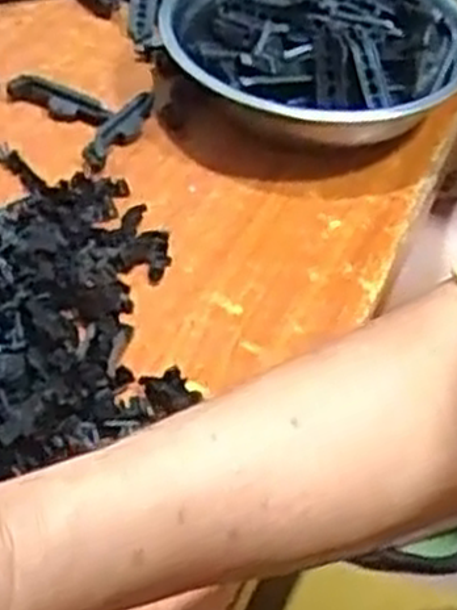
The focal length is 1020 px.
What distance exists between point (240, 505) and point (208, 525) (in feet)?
0.043

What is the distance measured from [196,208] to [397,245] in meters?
0.121

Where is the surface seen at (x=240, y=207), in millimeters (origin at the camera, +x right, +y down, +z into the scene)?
(7, -58, 610)

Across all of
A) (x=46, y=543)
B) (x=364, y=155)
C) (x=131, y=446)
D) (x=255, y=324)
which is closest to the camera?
(x=46, y=543)

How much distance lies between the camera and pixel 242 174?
631 millimetres

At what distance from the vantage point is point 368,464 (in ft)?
1.133

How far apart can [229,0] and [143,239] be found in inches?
8.11

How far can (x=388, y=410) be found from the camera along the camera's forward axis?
0.351 metres

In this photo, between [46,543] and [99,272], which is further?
[99,272]

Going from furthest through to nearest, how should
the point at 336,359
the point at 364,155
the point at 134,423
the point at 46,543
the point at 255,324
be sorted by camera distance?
the point at 364,155 → the point at 255,324 → the point at 134,423 → the point at 336,359 → the point at 46,543

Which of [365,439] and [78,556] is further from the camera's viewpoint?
[365,439]

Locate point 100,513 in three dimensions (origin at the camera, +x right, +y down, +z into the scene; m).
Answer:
(-0.035, 0.057, 0.299)

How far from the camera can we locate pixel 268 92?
613 mm

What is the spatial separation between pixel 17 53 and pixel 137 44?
0.274 ft

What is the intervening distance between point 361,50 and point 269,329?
20.9 cm

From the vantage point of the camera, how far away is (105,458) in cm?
31.9

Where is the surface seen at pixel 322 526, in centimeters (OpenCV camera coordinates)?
(3.1, 7.0, 34.0)

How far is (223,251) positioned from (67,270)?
0.089m

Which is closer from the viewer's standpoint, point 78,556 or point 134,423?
point 78,556

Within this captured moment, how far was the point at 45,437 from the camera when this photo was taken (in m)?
0.464

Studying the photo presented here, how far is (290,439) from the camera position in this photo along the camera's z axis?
0.337m

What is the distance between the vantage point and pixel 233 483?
1.063 ft

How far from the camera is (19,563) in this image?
28.1 centimetres
